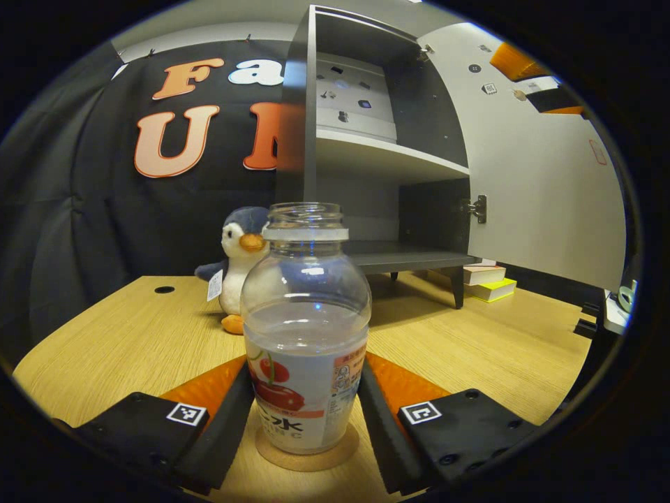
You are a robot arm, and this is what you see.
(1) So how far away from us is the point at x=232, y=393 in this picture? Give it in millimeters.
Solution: 78 millimeters
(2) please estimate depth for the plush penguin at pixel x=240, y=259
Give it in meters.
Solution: 0.328 meters
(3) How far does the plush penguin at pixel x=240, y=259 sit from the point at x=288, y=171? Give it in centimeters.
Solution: 18.8 centimeters
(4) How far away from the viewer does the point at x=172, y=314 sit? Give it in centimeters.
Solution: 34.2 centimeters
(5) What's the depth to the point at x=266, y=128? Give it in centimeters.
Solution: 60.6 centimeters
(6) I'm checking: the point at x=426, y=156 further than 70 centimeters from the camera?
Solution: No
